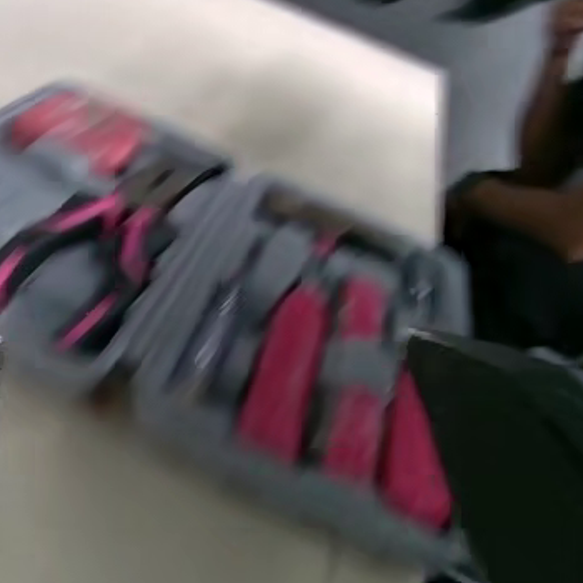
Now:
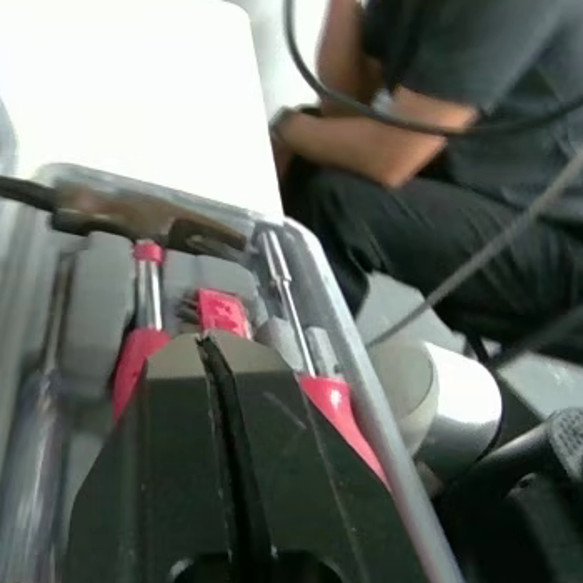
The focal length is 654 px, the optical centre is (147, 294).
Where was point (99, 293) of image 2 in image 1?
[273, 262]
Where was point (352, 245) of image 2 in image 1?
[518, 311]
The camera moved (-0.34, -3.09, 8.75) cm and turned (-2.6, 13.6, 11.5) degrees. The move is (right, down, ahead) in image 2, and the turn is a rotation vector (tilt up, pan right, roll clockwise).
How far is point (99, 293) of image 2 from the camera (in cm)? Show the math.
Match in image 1: (273, 262)
Lens distortion: small
Corrected for the turn = (273, 262) rotated by (2.6, -13.6, -11.5) degrees = (106, 224)
Shift in y = 224 - 293 = -69 px
Pixels from centre = 224 - 294 = -70 px
Depth = (focal length * move down - pixels from centre * move ahead) / shift = (654 * (-3.09) - (-70) * 8.75) / (-69) = (-2020.86 - (-612.5)) / (-69) = -1408.36 / (-69) = 20.4 cm
